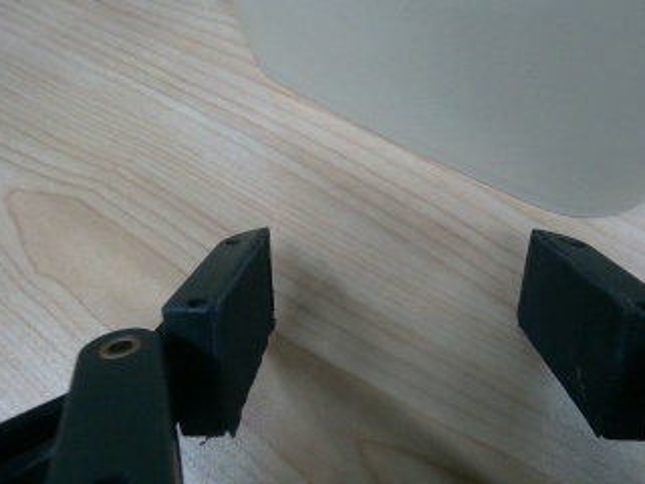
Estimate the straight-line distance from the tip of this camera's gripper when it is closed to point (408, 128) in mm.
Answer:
42

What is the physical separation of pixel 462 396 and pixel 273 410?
0.146 feet

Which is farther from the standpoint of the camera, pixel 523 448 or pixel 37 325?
pixel 37 325

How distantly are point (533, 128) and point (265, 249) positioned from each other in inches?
2.60

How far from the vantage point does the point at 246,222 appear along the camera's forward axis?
0.13 metres

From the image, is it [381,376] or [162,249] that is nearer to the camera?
[381,376]

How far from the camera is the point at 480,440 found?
0.10m

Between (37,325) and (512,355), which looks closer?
(512,355)

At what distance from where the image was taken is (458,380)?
0.10 metres

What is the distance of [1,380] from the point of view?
0.384 ft

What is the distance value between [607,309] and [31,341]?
13.5 centimetres

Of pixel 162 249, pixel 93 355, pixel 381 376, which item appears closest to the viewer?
pixel 93 355

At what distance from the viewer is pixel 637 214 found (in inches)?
4.44

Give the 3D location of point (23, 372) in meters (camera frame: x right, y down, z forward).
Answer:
(-0.076, 0.033, 0.117)

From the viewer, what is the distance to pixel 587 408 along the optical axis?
7.1cm

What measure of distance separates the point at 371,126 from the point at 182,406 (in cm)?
9.7

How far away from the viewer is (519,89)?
91 millimetres

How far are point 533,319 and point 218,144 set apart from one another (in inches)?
4.15

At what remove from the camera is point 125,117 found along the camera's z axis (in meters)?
0.15

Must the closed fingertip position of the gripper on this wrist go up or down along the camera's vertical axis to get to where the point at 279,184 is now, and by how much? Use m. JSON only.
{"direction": "up", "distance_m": 0.024}

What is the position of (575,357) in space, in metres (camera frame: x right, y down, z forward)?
(0.045, 0.021, 0.074)

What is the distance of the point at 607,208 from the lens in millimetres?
109

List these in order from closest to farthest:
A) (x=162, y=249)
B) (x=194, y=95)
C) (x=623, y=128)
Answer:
1. (x=623, y=128)
2. (x=162, y=249)
3. (x=194, y=95)

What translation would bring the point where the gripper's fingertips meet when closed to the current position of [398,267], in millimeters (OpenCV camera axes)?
(3, 0, 5)

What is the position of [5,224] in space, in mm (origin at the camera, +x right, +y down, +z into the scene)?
(-96, -5, 139)

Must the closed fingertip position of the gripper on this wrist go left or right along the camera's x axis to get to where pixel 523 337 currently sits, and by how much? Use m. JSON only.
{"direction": "right", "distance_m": 0.032}
